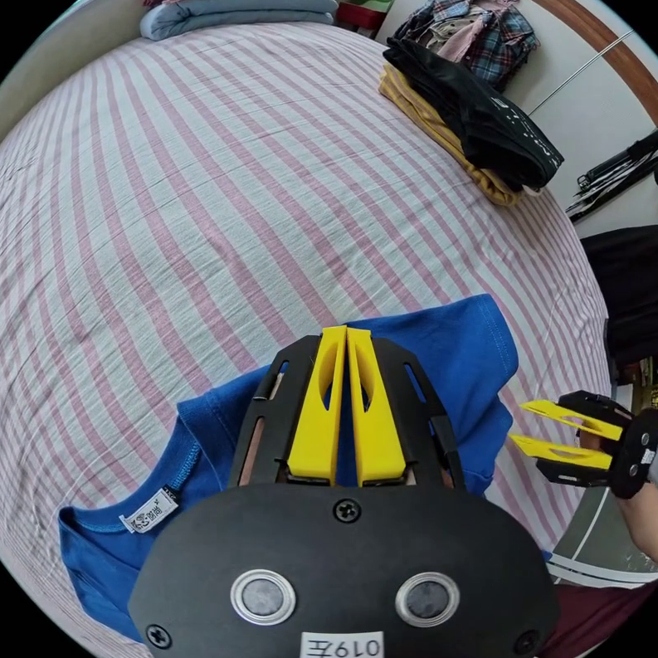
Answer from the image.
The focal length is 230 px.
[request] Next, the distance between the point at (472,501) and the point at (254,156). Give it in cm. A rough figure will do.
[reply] I'd say 32 cm.
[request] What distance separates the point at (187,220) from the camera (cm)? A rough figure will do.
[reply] Roughly 18 cm.
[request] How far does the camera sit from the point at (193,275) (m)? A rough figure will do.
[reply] The camera is 0.18 m from the point at (193,275).
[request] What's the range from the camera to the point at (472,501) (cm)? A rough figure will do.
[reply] The depth is 4 cm.
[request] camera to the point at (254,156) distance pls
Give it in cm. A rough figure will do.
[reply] I'd say 21 cm.
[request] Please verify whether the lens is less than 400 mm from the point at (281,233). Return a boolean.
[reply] true
